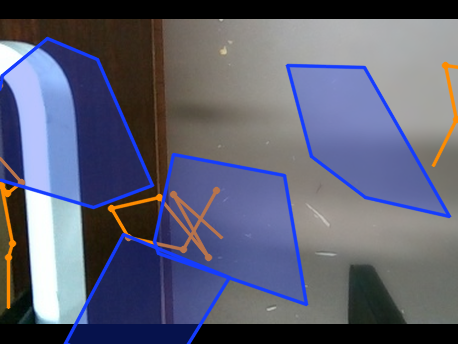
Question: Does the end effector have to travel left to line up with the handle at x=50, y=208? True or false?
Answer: True.

